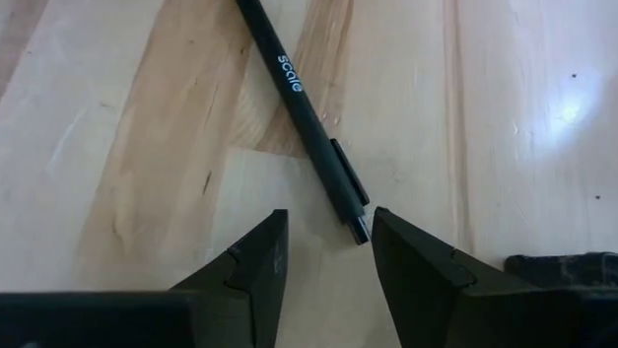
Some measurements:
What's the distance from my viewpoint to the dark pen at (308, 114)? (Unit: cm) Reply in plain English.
Measured from the camera, the dark pen at (308, 114) is 13.1 cm away.

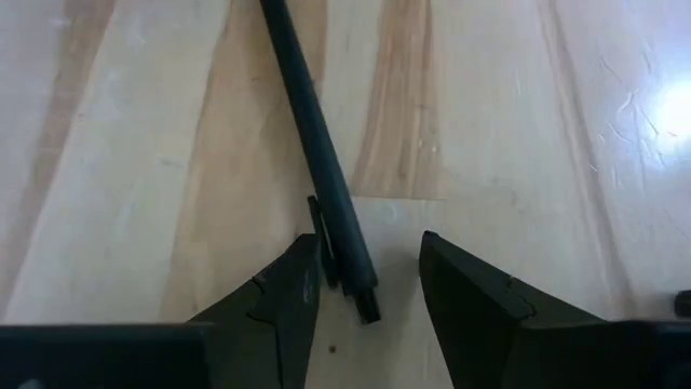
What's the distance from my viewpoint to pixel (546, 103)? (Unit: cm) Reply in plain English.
Measured from the camera, pixel (546, 103) is 13.7 cm away.

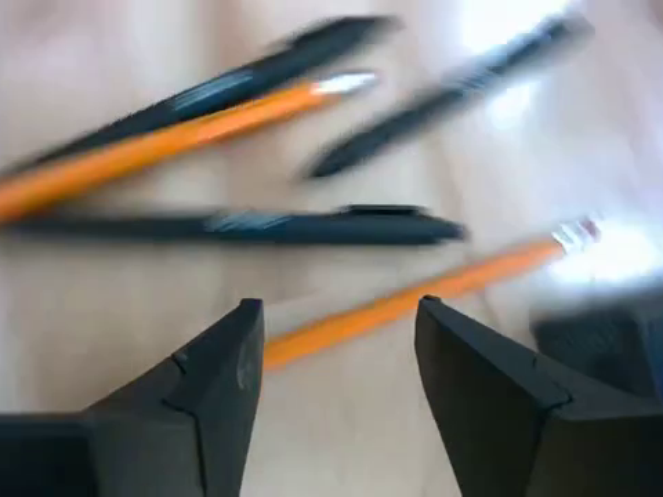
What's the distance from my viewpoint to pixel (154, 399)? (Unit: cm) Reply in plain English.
Measured from the camera, pixel (154, 399) is 5.9 cm away.

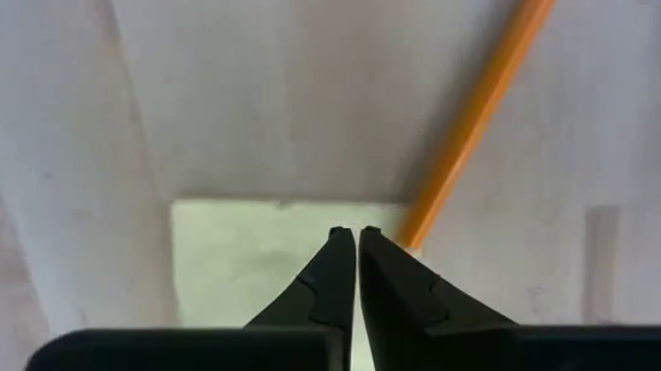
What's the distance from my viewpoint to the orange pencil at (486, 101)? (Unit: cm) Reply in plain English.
Measured from the camera, the orange pencil at (486, 101) is 11.5 cm away.

